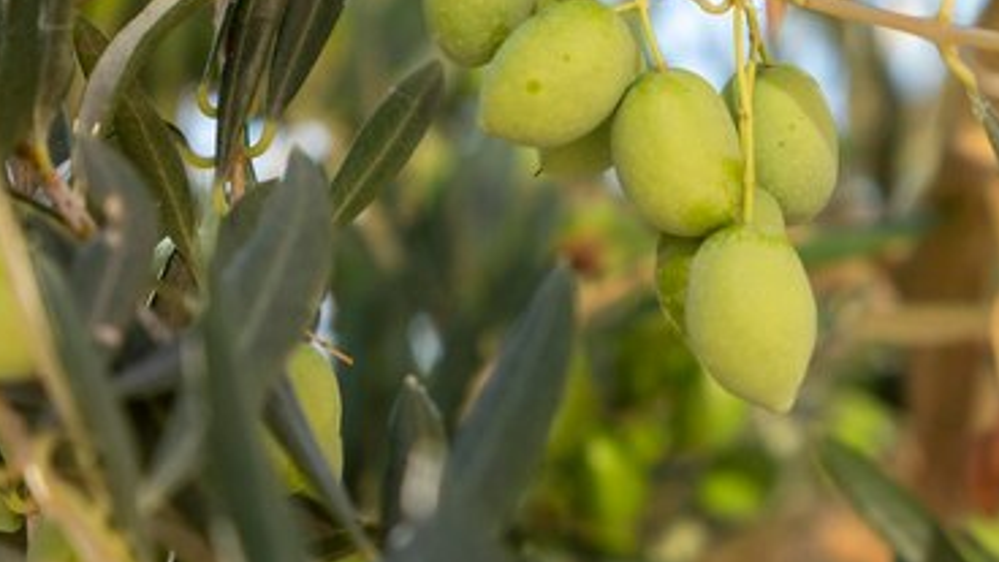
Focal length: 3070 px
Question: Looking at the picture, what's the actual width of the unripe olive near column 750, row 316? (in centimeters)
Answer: 1.6 centimeters

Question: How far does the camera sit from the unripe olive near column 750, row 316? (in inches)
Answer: 15.1 inches

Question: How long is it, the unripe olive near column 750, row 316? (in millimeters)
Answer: 23 millimeters

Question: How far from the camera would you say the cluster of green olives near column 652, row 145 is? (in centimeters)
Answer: 39.2 centimeters

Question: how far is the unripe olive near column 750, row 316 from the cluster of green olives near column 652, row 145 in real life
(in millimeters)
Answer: 26 millimeters

